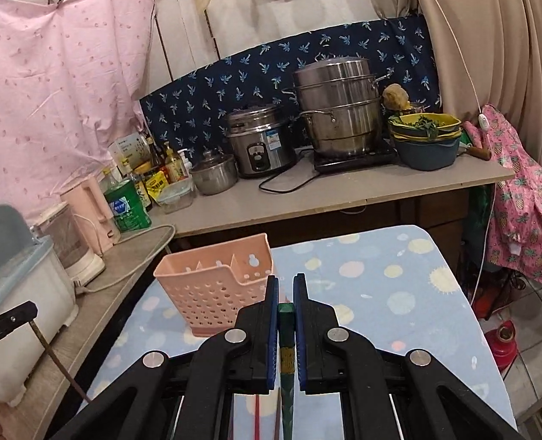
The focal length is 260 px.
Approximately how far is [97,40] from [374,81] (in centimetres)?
117.4

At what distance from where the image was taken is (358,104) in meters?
0.724

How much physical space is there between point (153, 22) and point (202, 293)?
4.747ft

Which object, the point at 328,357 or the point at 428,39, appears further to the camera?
the point at 428,39

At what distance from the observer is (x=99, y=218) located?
2.384ft

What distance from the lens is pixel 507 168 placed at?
55.6 cm

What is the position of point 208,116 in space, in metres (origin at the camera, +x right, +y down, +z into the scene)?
(-0.309, -0.498, 1.194)

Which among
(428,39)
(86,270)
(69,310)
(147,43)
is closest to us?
(69,310)

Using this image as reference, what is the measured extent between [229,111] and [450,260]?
1159 mm

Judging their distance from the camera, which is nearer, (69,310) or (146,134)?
(69,310)

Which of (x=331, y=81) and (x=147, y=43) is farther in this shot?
(x=147, y=43)

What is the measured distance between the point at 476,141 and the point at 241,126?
0.914m

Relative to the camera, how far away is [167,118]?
1.221 m

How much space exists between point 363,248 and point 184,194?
0.666 metres

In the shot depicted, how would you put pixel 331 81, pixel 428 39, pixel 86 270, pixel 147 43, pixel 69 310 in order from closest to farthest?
pixel 69 310 → pixel 86 270 → pixel 331 81 → pixel 428 39 → pixel 147 43

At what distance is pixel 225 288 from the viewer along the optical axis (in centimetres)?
37.8

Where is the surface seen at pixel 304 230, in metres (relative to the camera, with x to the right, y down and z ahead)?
(0.101, 0.033, 0.804)

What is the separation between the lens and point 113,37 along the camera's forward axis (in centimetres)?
84.9

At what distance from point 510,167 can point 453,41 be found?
1.827 feet

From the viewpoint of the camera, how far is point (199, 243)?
812 mm

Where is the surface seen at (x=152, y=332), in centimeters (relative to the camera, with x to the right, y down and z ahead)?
(-24.7, 23.0, 47.2)

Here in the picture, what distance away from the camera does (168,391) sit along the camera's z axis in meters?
0.054

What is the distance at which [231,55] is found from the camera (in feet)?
3.325
